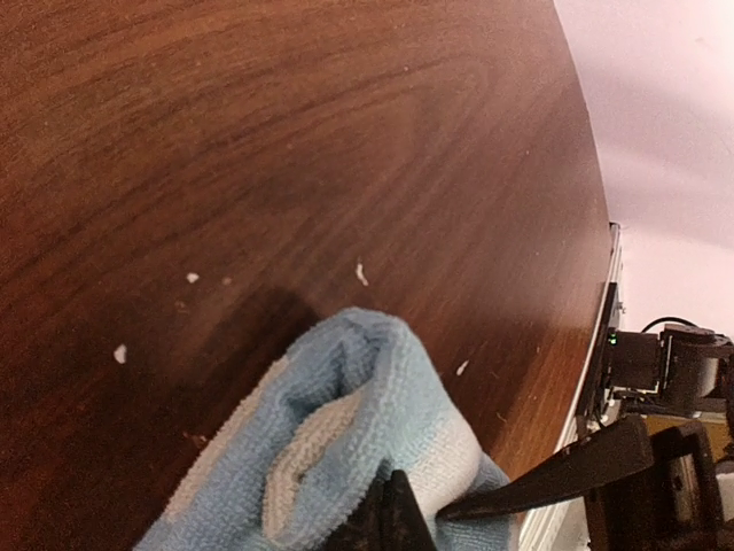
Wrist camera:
Prompt: Let me know the depth of pixel x=179, y=134. (in metres)
Response: 0.069 m

Prompt: Let me know the depth of pixel x=293, y=504. (in metres)
Response: 0.067 m

Prompt: Let me know the depth of pixel x=376, y=526. (in metres)
Response: 0.066 m

Prompt: Let me know the depth of pixel x=507, y=463. (in metres)
Response: 0.199 m

Prompt: Let me know the depth of pixel x=179, y=468. (in metres)
Response: 0.070 m

Prompt: Let me know the depth of pixel x=258, y=521. (in metres)
Response: 0.067 m

Prompt: In three-dimensional space, how far apart are pixel x=376, y=526 and pixel x=258, y=521, in metres?
Response: 0.024 m

